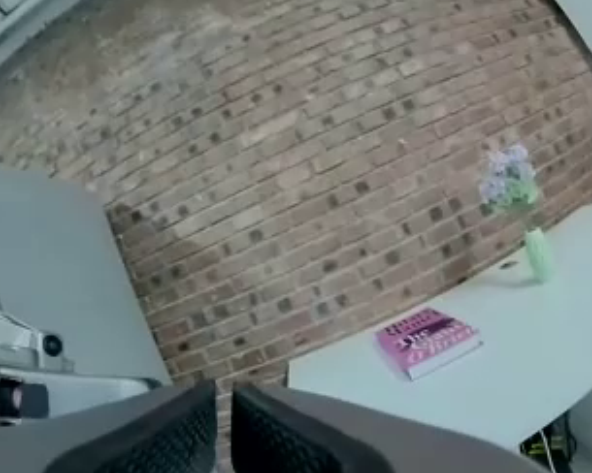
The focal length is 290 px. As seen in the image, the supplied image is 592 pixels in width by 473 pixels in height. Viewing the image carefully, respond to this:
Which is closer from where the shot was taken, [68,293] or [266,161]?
[68,293]

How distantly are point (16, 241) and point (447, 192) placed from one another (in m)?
1.221

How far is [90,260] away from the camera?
667mm

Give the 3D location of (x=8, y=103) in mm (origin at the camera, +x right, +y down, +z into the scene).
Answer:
(-1366, -676, 904)

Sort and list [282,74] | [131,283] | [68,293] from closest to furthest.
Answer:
[68,293] < [131,283] < [282,74]

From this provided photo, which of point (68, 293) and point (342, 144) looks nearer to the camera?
point (68, 293)

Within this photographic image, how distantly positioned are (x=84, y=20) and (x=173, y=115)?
786 millimetres

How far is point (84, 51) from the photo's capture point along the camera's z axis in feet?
3.052

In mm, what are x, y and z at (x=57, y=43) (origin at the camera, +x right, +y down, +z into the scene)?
(-1083, -953, 925)

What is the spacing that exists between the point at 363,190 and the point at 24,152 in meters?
1.431

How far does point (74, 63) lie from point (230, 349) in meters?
1.387

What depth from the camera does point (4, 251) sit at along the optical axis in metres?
0.381

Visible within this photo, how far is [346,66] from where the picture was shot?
0.974m

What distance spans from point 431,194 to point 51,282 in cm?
112.4

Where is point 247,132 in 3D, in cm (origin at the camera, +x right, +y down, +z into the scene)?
(-15.6, -35.6, 95.1)

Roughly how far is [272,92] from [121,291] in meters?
0.842

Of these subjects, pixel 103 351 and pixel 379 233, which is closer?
pixel 103 351

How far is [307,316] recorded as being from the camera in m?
0.941

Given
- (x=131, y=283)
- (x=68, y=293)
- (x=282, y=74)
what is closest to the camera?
(x=68, y=293)

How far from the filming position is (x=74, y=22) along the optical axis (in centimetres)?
93.1

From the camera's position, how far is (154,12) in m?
0.949

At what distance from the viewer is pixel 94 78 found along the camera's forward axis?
0.929 meters

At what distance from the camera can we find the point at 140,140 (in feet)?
3.062
